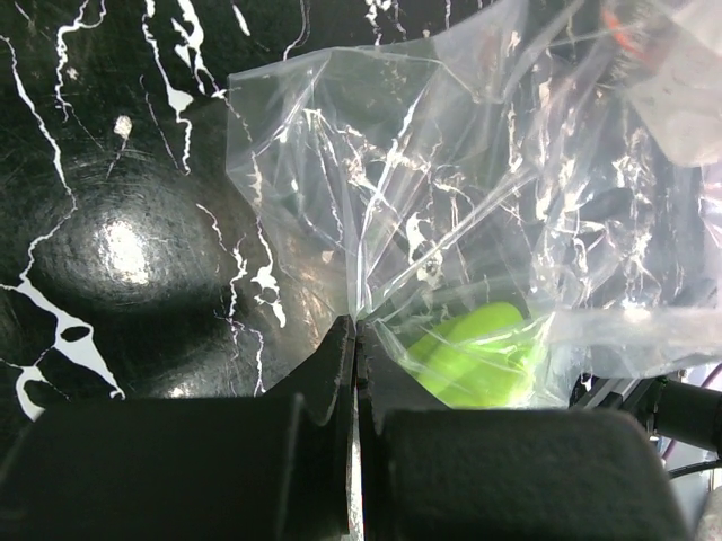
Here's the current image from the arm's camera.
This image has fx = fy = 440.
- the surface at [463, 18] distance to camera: 238 mm
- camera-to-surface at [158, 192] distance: 146 mm
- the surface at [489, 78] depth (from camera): 255 mm
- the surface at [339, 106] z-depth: 191 mm
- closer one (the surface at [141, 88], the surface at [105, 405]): The surface at [105, 405]
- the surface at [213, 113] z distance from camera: 155 mm
